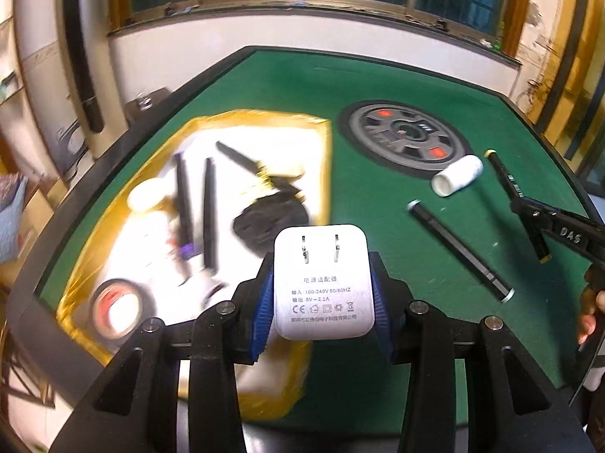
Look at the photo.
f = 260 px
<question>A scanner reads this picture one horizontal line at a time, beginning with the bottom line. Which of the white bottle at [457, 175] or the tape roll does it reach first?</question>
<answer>the tape roll</answer>
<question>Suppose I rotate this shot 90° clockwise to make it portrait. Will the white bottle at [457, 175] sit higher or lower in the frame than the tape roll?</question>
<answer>lower</answer>
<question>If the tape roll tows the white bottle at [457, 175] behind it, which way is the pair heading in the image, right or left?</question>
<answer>left</answer>
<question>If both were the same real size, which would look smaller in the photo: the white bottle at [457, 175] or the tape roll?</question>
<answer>the white bottle</answer>
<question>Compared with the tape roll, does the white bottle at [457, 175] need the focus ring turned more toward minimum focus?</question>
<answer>no</answer>
